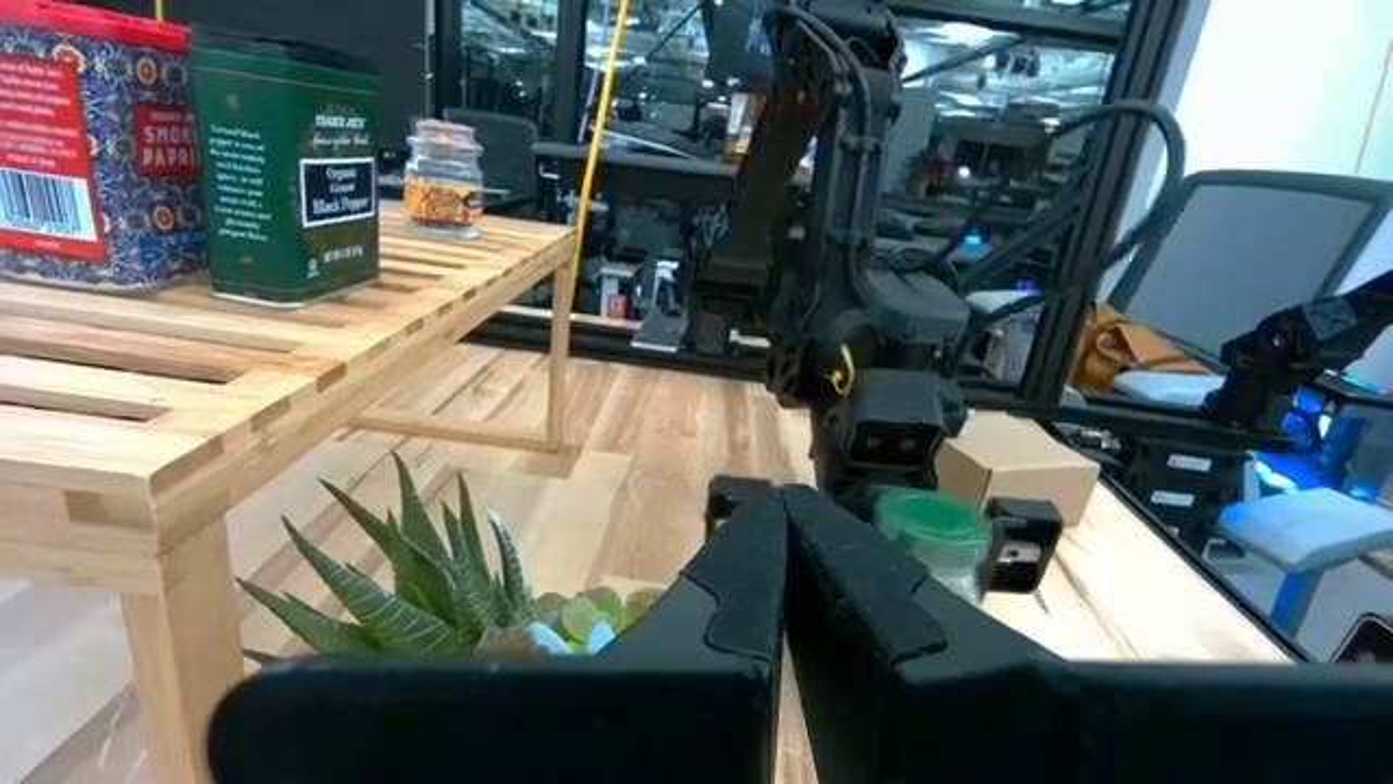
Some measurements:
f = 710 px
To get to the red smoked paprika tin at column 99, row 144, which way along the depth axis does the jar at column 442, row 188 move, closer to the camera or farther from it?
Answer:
Closer
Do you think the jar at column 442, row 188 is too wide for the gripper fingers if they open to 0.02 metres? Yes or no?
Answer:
Yes
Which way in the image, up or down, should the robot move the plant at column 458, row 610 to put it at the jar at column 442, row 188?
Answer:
Up
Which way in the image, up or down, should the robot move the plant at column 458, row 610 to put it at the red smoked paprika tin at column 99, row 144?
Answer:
Up
